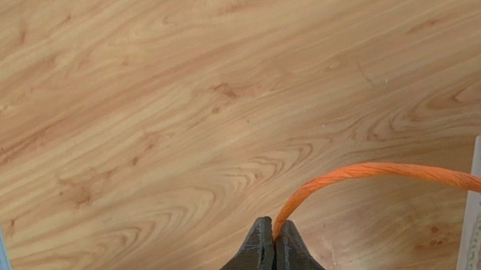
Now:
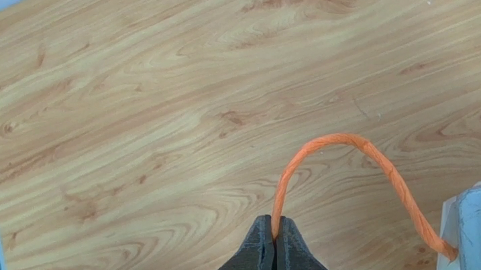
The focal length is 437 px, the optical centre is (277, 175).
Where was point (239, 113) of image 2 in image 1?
[233, 85]
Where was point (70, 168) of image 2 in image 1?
[61, 151]
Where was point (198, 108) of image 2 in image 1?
[189, 82]
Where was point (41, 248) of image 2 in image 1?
[40, 235]
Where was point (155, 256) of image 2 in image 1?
[154, 241]
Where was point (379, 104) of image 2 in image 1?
[386, 69]
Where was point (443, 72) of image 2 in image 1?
[458, 27]
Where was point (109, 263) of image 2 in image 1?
[108, 249]
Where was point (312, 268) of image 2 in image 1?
on the gripper
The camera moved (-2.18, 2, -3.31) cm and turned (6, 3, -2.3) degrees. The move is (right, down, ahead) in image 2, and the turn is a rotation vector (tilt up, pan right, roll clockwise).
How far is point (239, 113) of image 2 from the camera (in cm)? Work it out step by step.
Match in image 1: (233, 85)
Lens distortion: small
With the camera's turn undone = (233, 85) rotated by (-6, -3, 2.3) degrees = (213, 129)
Parallax in x = 213 − 239 = -26 px
Pixels from centre = 213 − 277 = -64 px
Depth = (focal length × move right − pixels from centre × move ahead) / parallax = (437 × (-2.18) − (-64) × (-3.31)) / (-26) = (-952.66 − 211.84) / (-26) = -1164.5 / (-26) = 44.8 cm
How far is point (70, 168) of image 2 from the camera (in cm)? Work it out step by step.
Match in image 1: (61, 151)
Lens distortion: small
With the camera's turn undone = (61, 151) rotated by (-6, -3, 2.3) degrees = (32, 187)
Parallax in x = 32 − 70 = -38 px
Pixels from centre = 32 − 277 = -245 px
Depth = (focal length × move right − pixels from centre × move ahead) / parallax = (437 × (-2.18) − (-245) × (-3.31)) / (-38) = (-952.66 − 810.95) / (-38) = -1763.61 / (-38) = 46.4 cm
